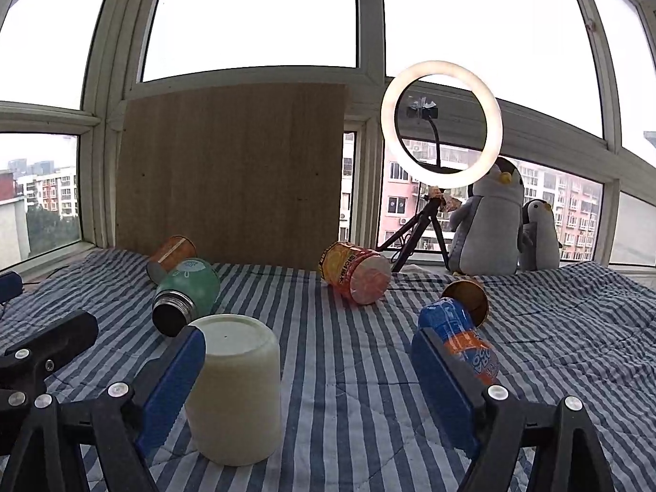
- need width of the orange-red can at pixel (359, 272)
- It's about 8 cm across.
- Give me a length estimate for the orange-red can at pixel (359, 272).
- 12 cm end to end.
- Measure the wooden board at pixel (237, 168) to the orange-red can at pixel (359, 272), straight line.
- ~34 cm
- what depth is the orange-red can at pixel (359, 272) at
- 42 cm, roughly.
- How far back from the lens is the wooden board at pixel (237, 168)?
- 59 cm or so.
